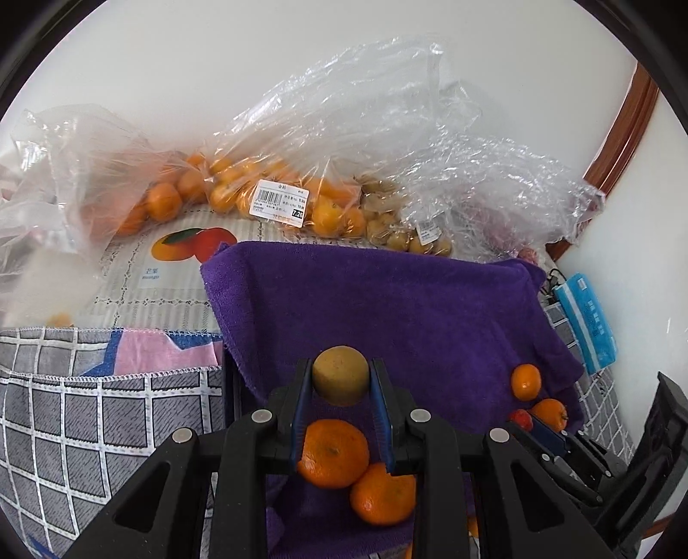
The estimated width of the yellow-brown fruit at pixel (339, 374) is 2.4 cm.
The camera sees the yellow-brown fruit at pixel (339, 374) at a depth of 10.5 cm.
